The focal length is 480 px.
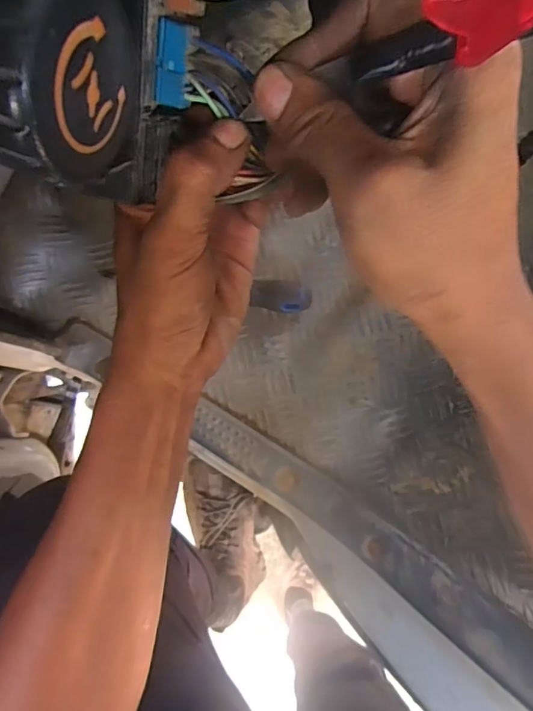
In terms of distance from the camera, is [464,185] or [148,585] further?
[148,585]

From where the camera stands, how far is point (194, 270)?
210 mm

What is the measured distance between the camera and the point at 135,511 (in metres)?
0.243

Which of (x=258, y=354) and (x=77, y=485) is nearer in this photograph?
(x=77, y=485)

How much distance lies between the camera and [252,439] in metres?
0.479

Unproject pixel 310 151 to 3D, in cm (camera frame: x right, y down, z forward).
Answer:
(1.6, -7.5, 17.6)

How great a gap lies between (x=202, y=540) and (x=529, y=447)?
1.884 feet

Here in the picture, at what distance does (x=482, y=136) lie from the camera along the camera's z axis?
161 mm

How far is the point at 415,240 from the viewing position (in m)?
0.168

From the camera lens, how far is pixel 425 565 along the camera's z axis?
37.1 centimetres

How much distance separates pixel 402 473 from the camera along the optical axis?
42.9 cm

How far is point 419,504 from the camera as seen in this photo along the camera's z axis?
1.340 ft

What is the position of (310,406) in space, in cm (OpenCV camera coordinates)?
(4.4, 5.2, 48.0)

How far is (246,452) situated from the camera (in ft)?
1.563

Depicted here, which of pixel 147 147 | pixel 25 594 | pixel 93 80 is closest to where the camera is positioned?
pixel 93 80

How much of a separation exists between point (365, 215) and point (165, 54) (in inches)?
4.09

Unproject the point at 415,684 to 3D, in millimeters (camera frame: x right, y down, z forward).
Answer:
(119, 261, 378)

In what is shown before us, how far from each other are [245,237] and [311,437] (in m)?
0.268

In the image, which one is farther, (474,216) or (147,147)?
(147,147)

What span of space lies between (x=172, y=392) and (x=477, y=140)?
0.174 meters

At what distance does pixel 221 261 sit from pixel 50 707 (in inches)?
9.08

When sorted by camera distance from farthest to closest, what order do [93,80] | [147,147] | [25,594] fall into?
[25,594] → [147,147] → [93,80]

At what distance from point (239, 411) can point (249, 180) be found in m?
0.309
